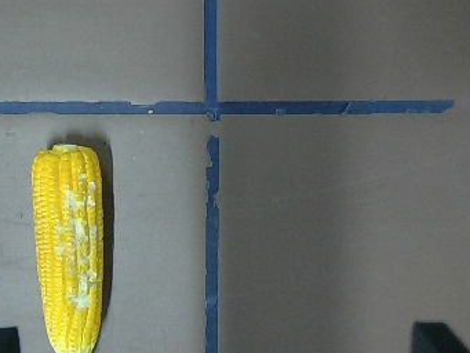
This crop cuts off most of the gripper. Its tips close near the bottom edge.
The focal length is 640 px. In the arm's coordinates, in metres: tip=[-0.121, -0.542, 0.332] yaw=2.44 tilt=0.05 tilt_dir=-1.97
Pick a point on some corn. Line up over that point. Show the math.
Corn: at (66, 178)
Spot straight below the gripper: (186, 155)
Gap right in the picture ≈ -0.087 m
Gap up in the picture ≈ -0.009 m
Picture right, in the arm's axes = (cos(yaw), sin(yaw)) = (cos(2.44), sin(2.44)) = (-0.764, 0.645)
Picture up, in the arm's axes = (-sin(yaw), cos(yaw)) = (-0.645, -0.764)
Move = gap right × picture right + gap up × picture up = -0.087 × (-0.764, 0.645) + (-0.009) × (-0.645, -0.764) = (0.072, -0.049) m
Goal = tip + move = (-0.121, -0.542) + (0.072, -0.049) = (-0.049, -0.591) m
Distance to move = √(0.072² + (-0.049)²) = 0.087 m
Already lined up (within 0.02 m)? 0.087 ≥ 0.02, so no
